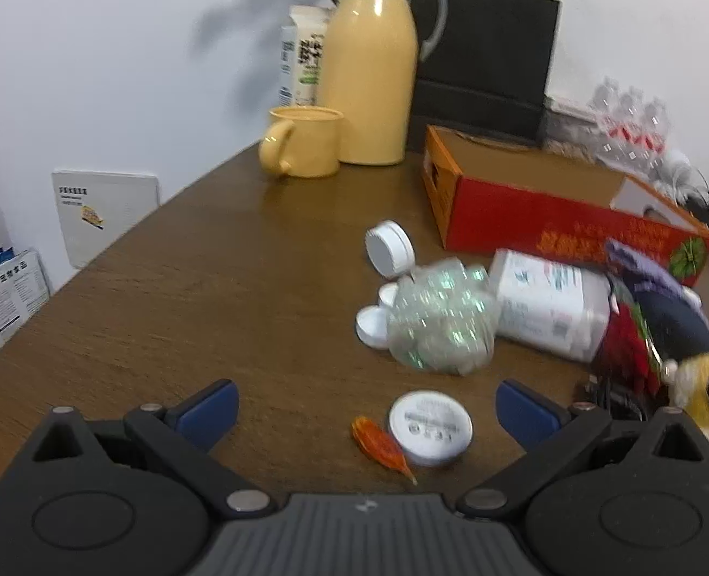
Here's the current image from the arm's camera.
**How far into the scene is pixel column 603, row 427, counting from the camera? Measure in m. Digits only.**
0.079

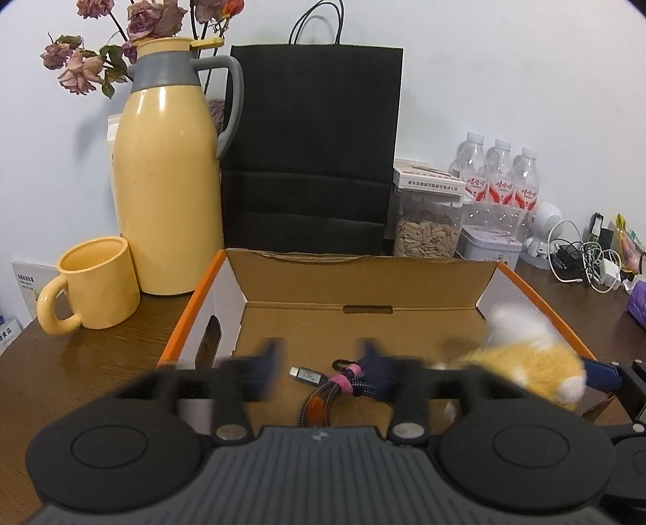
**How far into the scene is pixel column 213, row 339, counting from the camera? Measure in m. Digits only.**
0.232

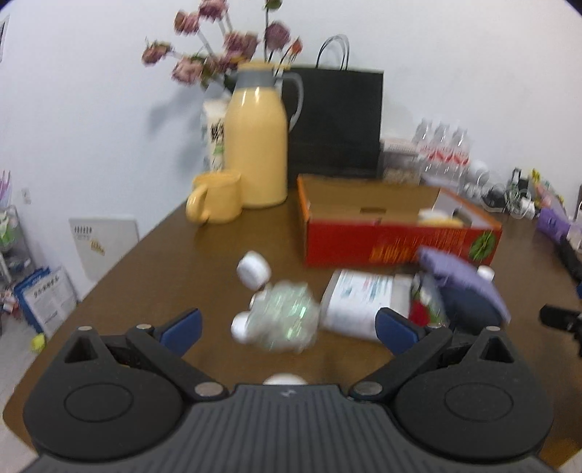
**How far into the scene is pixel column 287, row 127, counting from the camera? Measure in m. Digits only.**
0.547

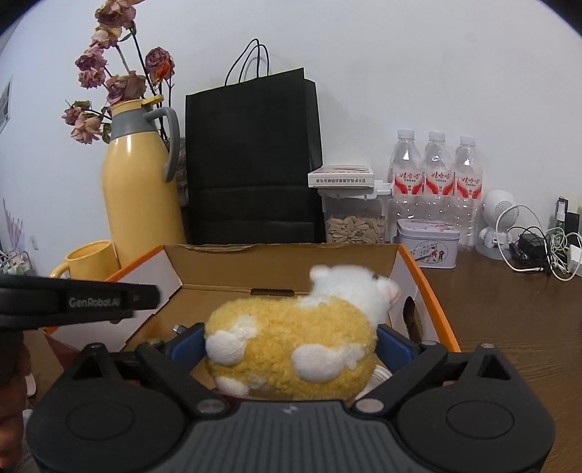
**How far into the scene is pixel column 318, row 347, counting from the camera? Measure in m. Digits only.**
0.106

